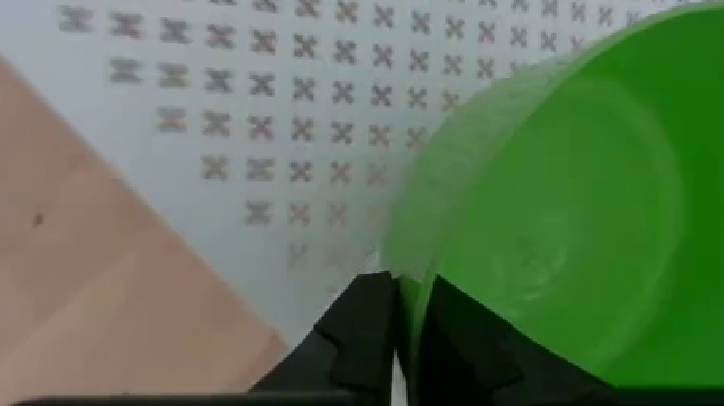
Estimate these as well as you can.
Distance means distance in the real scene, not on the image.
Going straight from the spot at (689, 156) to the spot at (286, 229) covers 0.11 meters.
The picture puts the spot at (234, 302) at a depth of 0.29 meters.
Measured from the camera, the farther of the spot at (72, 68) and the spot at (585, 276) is the spot at (585, 276).
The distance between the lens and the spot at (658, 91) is 0.13 meters.
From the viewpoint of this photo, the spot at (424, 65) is 0.15 meters away.
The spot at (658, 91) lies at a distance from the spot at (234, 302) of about 0.23 meters.
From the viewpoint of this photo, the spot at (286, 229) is 0.13 meters away.
